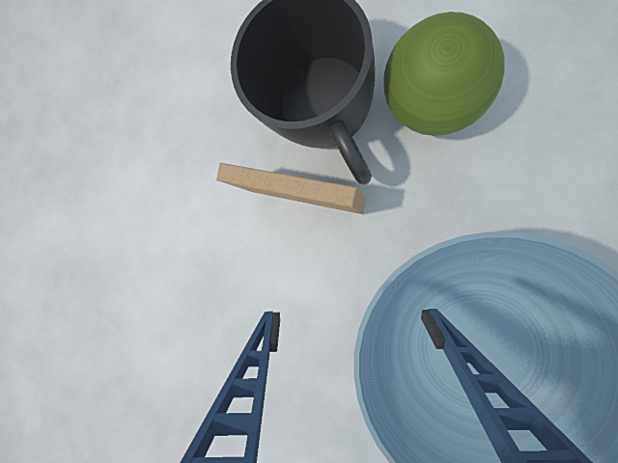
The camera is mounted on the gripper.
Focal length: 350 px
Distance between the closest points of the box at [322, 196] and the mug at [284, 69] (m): 0.005 m
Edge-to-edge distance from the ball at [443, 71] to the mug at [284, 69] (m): 0.005 m
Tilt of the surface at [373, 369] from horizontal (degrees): 66 deg
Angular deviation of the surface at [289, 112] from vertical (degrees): 89 deg
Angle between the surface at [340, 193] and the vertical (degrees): 90 deg
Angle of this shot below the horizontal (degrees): 75 deg
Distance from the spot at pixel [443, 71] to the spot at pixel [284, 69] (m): 0.118 m
